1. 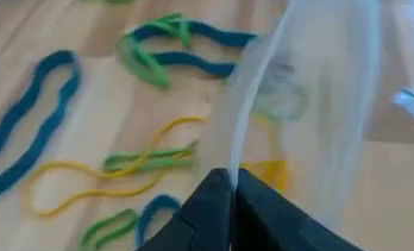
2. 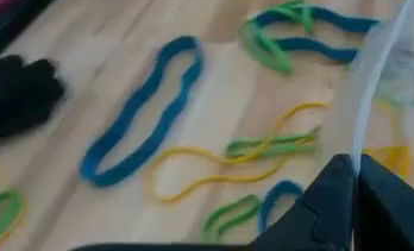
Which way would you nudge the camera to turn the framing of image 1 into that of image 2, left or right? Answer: left
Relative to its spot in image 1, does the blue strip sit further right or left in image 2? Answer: right
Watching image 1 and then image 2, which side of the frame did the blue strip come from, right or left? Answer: left
